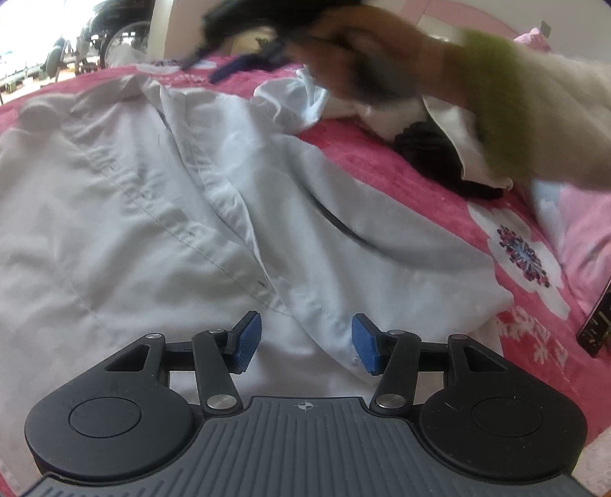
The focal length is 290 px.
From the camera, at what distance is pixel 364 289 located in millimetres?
207

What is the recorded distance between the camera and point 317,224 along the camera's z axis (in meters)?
0.242

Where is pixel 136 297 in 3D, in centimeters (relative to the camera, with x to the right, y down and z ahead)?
(-10.4, 2.7, 15.1)

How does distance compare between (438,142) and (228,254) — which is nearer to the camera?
(228,254)

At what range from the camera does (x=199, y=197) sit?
215 millimetres

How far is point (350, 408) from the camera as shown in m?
0.060

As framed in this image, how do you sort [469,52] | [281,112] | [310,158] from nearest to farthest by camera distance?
[469,52] < [310,158] < [281,112]

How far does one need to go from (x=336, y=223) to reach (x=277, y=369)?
14.5cm

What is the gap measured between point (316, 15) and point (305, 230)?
0.565 ft

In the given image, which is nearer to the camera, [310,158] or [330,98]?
[310,158]

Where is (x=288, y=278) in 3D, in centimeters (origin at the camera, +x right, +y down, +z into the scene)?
(-1.4, 1.7, 19.1)

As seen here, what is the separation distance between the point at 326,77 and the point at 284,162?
0.118m

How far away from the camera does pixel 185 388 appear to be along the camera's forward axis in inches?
4.88

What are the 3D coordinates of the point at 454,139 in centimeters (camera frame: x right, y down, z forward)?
(24.1, -18.8, 40.6)

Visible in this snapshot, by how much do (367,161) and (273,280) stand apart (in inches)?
10.61

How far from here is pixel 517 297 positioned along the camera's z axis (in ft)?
0.947

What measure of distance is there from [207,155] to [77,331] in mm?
205

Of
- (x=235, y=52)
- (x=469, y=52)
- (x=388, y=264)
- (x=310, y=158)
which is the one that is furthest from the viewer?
(x=235, y=52)

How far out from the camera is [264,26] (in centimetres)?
17.3

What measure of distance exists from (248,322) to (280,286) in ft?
0.220

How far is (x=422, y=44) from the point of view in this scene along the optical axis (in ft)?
0.491

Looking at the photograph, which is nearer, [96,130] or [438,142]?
[96,130]

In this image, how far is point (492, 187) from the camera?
441 mm
